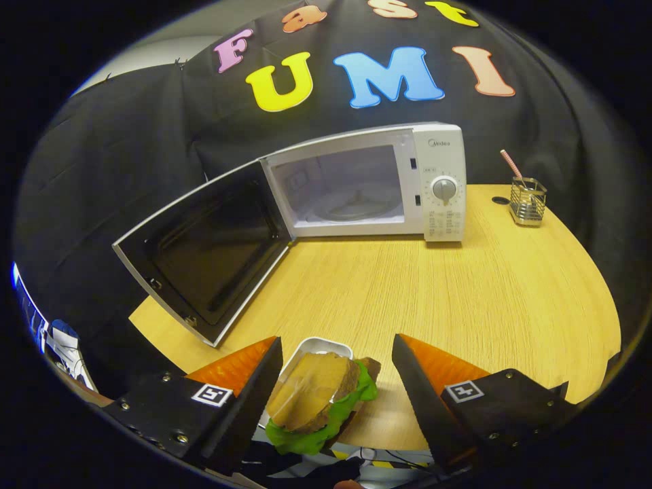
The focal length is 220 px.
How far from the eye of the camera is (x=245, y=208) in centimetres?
40.2

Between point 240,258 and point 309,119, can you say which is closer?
point 240,258

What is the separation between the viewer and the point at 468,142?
1.842ft

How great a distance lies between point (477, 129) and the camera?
0.517 metres

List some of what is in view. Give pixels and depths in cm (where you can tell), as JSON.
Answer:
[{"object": "sandwich", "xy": [322, 401]}, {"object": "white microwave", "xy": [437, 183], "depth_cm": 30.9}, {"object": "wooden table", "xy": [475, 293], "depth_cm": 26.8}, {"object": "metal wire holder", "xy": [528, 202]}, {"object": "striped straw", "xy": [511, 164], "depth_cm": 34.2}, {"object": "small white tray", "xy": [322, 347]}]

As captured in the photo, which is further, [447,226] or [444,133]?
[447,226]

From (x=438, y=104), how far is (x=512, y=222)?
51.5 centimetres

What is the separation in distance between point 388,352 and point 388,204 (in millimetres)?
352

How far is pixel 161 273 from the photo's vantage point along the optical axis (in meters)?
0.234

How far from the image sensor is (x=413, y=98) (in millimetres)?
555

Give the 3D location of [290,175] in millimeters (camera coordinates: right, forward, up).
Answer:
(-79, 462, 173)

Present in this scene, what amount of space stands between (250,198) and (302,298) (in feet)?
0.787

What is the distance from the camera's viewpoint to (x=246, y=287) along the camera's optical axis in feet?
1.292

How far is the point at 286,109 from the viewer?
732mm

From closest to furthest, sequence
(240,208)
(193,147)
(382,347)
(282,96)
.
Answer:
1. (382,347)
2. (240,208)
3. (282,96)
4. (193,147)

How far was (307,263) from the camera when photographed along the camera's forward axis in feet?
1.492

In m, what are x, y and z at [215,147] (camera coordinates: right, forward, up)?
(-0.556, 0.917, 0.559)

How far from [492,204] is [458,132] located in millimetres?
330
